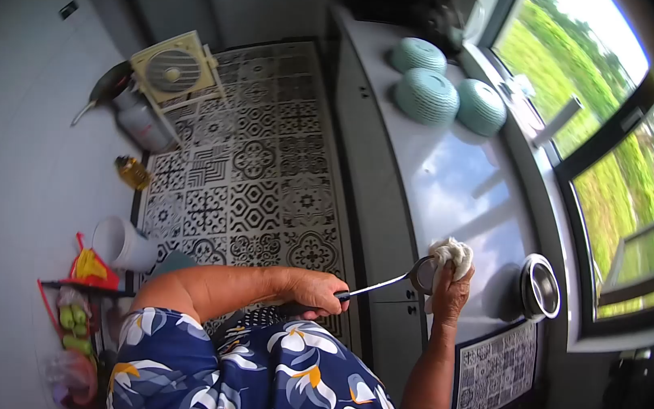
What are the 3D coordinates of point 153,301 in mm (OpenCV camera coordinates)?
(-217, 121, 242)

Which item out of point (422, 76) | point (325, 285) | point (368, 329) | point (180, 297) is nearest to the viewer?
point (180, 297)

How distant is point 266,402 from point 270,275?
204 millimetres

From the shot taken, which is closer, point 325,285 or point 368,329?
point 325,285

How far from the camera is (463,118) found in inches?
32.33

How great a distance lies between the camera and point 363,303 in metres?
1.27

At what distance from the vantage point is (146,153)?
163.7 cm

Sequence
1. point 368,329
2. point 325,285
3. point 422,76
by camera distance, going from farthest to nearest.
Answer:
1. point 368,329
2. point 422,76
3. point 325,285

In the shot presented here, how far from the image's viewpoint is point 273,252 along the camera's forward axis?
1403 millimetres

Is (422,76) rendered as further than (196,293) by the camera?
Yes

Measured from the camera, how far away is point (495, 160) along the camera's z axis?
90.9cm

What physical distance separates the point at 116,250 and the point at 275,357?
1.30 m

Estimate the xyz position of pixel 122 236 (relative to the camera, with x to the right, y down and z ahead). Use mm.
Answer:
(-1061, 146, 966)

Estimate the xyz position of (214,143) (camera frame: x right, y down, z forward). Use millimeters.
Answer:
(-812, -463, 1655)

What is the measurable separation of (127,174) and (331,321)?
1651mm

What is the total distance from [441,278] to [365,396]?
27.7cm

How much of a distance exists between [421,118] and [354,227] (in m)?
0.81

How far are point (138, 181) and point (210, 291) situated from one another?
1652mm

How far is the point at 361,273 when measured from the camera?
1.36 m

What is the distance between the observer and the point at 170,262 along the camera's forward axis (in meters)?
1.29

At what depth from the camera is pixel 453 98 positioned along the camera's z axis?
2.409ft

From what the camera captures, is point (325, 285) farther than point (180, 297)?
Yes

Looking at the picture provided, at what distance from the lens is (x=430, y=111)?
2.438ft
